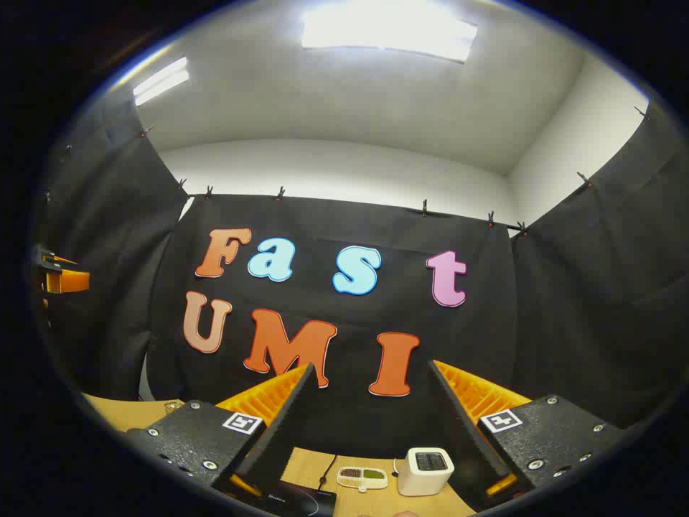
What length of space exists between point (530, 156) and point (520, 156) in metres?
0.252

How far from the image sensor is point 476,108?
1.529 meters

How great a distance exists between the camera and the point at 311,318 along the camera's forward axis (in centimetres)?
81.3

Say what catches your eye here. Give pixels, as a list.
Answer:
- cooktop (294, 500)

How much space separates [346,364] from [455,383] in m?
0.733

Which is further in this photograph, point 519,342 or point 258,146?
point 258,146

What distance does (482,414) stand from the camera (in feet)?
0.229

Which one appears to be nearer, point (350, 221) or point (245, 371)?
point (245, 371)

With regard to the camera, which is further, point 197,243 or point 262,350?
point 197,243

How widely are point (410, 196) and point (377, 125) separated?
41.14 inches

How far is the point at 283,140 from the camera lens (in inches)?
96.73

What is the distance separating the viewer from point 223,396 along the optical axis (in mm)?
692

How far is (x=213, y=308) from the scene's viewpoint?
83.1 cm

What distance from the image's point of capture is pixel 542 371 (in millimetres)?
508

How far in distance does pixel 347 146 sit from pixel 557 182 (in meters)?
2.289

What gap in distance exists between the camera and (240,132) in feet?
7.851

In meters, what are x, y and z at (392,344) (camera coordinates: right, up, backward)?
(0.169, -0.353, -0.764)

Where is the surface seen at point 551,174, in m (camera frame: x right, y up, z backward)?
(1.887, 0.935, -1.326)
